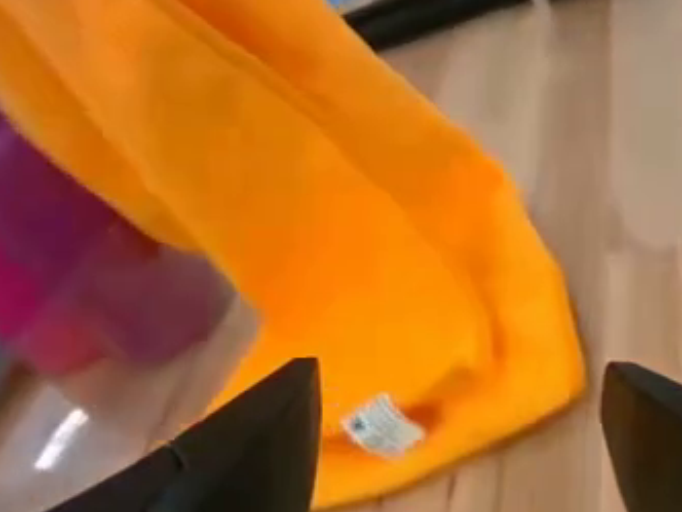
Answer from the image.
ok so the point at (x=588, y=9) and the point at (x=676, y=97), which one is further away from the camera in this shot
the point at (x=588, y=9)
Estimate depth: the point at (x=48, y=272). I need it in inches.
approximately 13.3 inches
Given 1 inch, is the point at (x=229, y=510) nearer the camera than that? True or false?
false
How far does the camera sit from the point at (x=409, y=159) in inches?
approximately 10.3 inches
